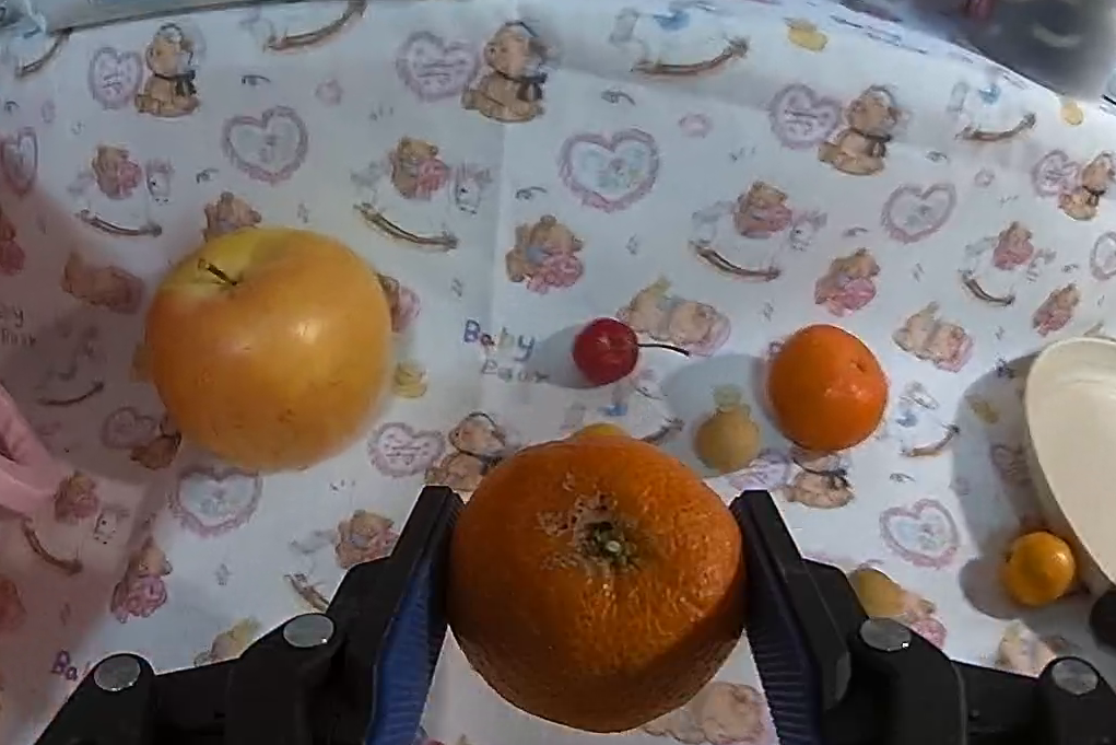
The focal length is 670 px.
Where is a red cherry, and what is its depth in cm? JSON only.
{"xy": [601, 350], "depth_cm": 26.2}
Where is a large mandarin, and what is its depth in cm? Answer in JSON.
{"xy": [598, 602], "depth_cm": 8.8}
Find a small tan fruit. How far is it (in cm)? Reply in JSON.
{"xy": [725, 439], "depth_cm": 23.6}
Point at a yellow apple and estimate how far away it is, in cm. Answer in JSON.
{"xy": [267, 347], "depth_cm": 17.9}
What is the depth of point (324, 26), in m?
0.202
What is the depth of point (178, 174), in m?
0.229
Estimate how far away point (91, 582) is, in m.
0.180
